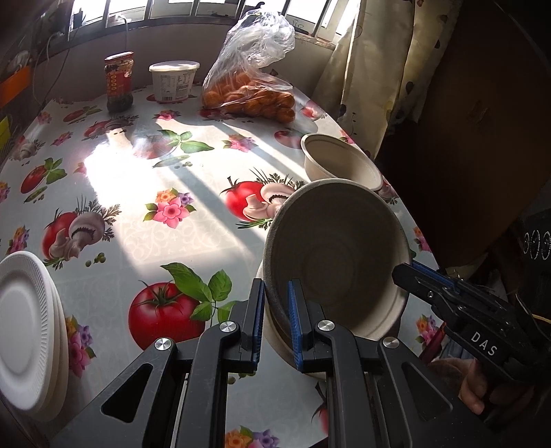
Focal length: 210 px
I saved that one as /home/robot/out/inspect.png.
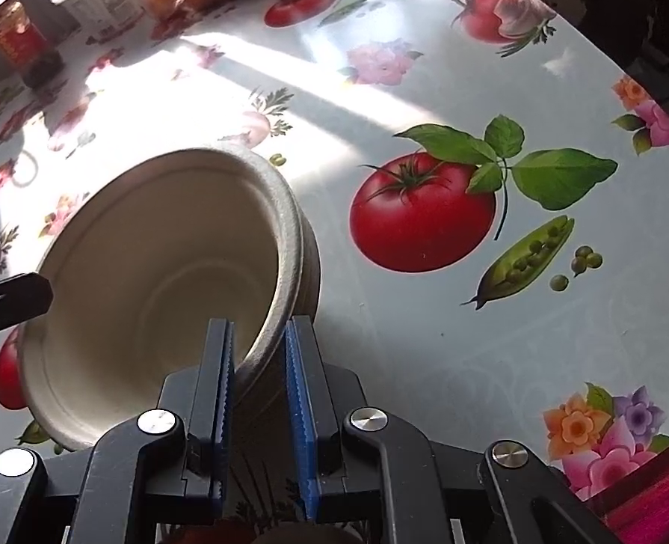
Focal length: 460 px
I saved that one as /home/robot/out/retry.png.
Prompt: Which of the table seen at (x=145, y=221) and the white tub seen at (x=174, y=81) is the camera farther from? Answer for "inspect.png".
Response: The farther one is the white tub.

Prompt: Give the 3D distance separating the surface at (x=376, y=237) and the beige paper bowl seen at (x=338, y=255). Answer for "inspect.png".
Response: Close to 3.9 cm.

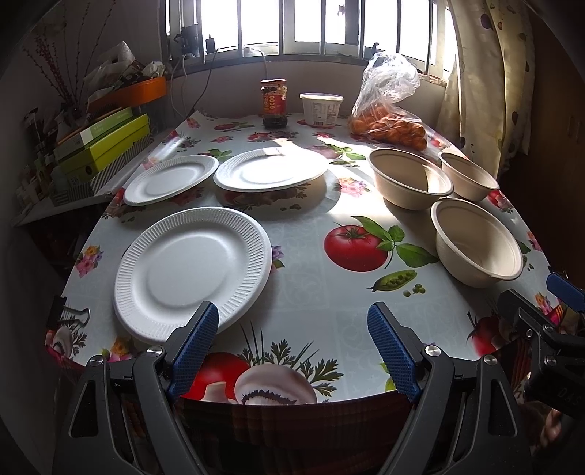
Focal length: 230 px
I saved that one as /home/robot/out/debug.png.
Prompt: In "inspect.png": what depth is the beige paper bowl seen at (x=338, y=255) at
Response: The beige paper bowl seen at (x=338, y=255) sits about 18.3 cm away.

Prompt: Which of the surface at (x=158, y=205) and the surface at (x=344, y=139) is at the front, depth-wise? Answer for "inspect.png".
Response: The nearer one is the surface at (x=158, y=205).

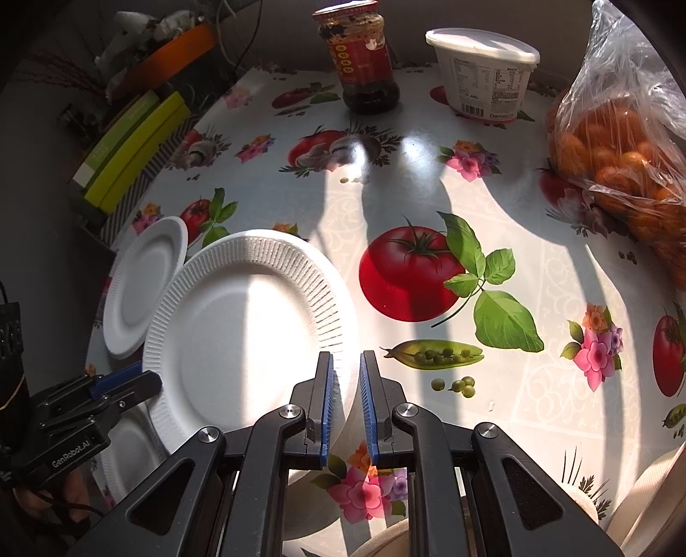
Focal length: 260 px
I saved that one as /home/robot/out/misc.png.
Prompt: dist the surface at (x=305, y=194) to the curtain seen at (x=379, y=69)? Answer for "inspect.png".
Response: ~55.8 cm

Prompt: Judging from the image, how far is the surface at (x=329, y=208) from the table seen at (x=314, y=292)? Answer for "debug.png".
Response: About 12.4 cm.

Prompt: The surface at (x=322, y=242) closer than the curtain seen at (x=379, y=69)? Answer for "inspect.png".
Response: yep

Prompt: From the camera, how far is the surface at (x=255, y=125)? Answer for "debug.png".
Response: I'd say 57.4 cm.

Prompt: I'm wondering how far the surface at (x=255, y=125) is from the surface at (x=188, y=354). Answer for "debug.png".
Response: roughly 63.4 cm

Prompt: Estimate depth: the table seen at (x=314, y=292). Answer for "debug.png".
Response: Around 19.2 cm.

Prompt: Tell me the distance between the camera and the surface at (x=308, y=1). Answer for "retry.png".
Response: It's 35.3 cm away.

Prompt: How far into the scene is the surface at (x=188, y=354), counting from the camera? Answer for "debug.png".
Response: It's 7.5 cm away.

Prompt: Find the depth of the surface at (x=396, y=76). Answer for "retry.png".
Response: The surface at (x=396, y=76) sits about 26.3 cm away.

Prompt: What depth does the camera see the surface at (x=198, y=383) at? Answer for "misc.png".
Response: 15.6 cm, roughly.

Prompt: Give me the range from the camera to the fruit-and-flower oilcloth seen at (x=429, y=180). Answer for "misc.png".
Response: It's roughly 18.9 cm from the lens.

